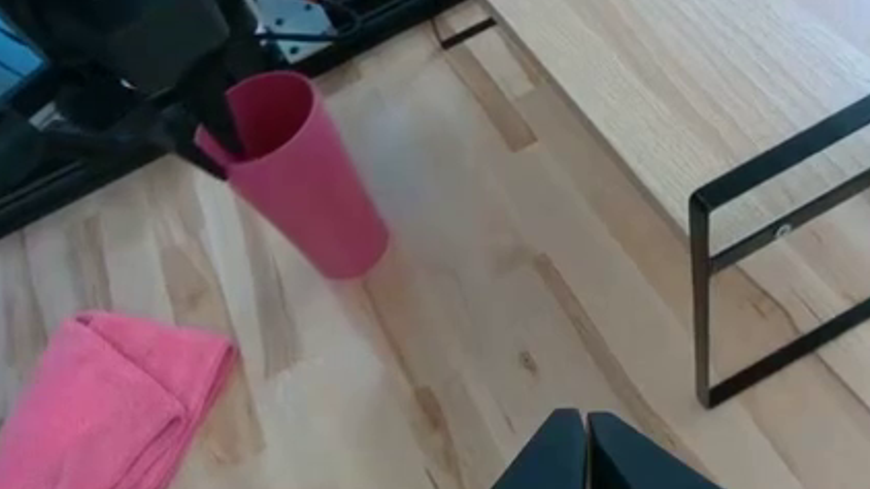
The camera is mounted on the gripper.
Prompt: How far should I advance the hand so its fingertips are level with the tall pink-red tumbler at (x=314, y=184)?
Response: 308 millimeters forward.

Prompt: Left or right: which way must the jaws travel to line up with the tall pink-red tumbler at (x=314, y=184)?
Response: That's left.

